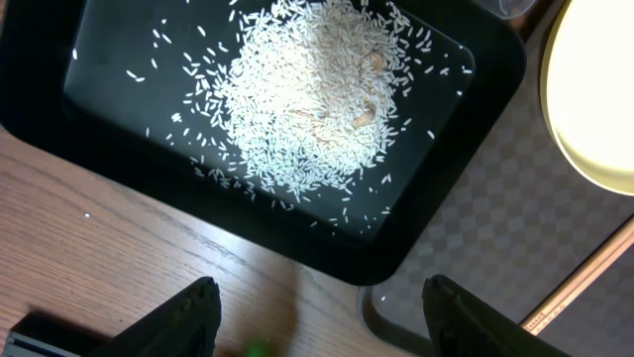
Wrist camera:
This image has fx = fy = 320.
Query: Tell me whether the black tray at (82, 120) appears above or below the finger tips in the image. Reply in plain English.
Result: In the image, the black tray at (82, 120) is above the finger tips.
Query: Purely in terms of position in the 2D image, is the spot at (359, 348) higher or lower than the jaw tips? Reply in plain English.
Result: In the 2D image, the spot at (359, 348) appears lower than the jaw tips.
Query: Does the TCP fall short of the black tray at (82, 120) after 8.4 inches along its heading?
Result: no
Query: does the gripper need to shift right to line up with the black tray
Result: no
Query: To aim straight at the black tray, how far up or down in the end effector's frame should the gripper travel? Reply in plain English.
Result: In the end effector frame, the vertical misalignment between the approach axis and the black tray is 0.4 inches up.
